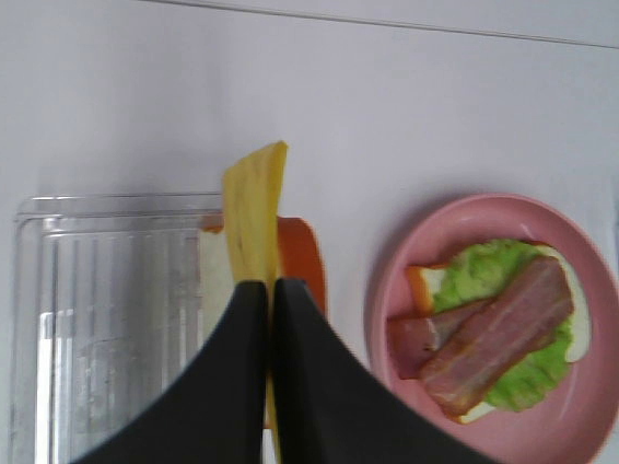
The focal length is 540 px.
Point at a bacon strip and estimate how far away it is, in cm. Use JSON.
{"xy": [507, 329], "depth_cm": 37.6}
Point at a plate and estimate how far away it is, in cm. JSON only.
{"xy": [564, 430], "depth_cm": 40.3}
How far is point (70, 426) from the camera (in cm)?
32.3
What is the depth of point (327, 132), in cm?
40.5
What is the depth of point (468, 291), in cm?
38.0
